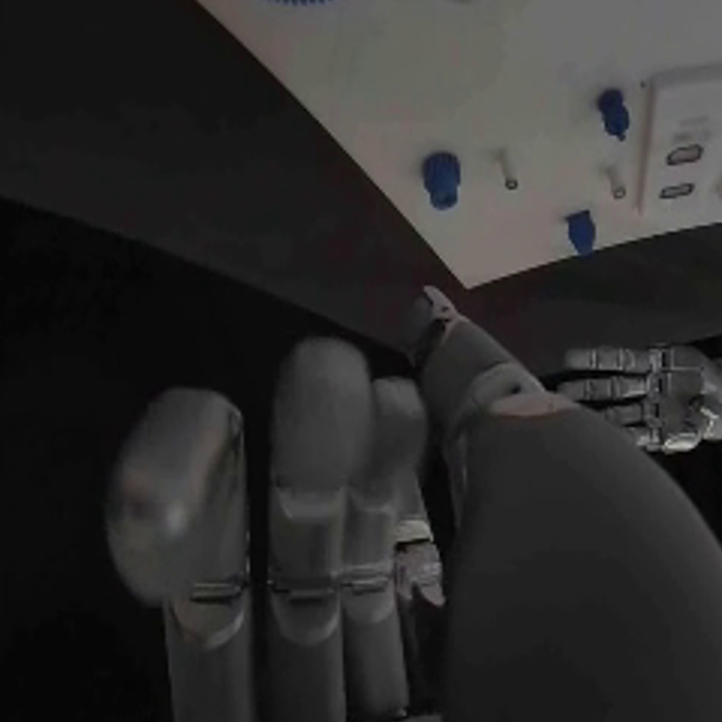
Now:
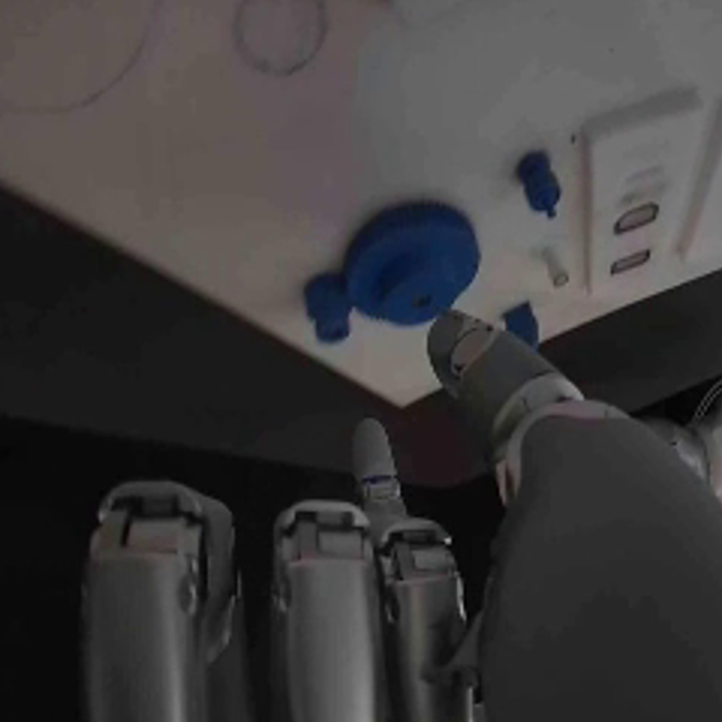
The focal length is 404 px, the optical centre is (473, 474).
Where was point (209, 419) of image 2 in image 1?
[305, 269]
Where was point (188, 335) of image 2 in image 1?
[317, 184]
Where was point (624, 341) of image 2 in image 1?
[665, 267]
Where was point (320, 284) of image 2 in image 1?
[439, 159]
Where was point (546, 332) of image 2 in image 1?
[600, 241]
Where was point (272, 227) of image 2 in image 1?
[415, 106]
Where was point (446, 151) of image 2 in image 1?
[552, 78]
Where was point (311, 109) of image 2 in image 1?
[468, 29]
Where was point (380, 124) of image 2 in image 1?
[511, 50]
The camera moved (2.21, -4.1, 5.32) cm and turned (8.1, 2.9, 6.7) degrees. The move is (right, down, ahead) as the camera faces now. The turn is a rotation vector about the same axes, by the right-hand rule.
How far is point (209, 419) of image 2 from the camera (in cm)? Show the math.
In image 1: (305, 269)
Lens distortion: too large to triangulate
Estimated depth ≈ 24.1 cm
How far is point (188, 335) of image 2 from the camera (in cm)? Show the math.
In image 1: (317, 184)
Lens distortion: too large to triangulate
Estimated depth ≈ 16.2 cm
